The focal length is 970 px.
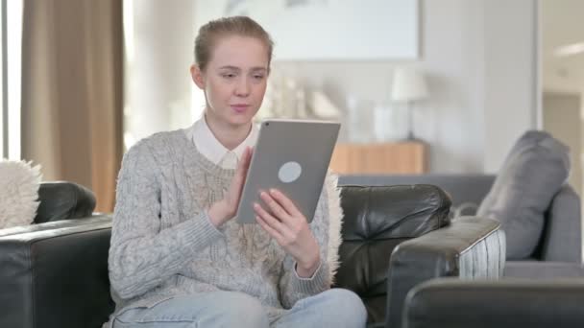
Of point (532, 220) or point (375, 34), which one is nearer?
point (532, 220)

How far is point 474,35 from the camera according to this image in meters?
6.79

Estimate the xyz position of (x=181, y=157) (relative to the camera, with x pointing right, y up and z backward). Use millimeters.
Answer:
(-251, 14, -2193)

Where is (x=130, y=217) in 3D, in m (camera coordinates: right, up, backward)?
(-0.34, -0.11, -2.04)

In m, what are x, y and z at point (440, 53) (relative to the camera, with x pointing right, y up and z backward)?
(1.05, 0.79, -6.87)

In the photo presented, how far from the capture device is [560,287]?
43.3 inches

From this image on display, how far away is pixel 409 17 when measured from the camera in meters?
6.85

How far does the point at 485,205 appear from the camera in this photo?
4227 mm

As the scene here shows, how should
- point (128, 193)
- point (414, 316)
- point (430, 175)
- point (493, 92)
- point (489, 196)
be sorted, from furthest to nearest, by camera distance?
point (493, 92), point (430, 175), point (489, 196), point (128, 193), point (414, 316)

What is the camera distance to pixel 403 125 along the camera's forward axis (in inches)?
264

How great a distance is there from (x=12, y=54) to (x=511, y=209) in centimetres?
275

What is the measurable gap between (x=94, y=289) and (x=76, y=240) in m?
0.14

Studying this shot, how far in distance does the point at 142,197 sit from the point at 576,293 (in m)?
1.18

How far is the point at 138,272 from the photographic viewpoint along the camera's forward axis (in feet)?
6.57

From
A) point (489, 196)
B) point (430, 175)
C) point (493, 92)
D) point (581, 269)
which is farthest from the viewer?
point (493, 92)

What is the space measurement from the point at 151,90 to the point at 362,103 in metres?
1.50

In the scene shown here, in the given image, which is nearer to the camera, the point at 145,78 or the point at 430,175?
the point at 430,175

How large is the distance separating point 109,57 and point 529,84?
111 inches

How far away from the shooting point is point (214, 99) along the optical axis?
7.03 feet

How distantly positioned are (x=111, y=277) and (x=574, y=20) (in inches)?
218

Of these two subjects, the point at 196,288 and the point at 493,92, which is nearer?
the point at 196,288

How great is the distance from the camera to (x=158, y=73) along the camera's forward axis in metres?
6.86

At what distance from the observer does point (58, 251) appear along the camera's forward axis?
2.10m
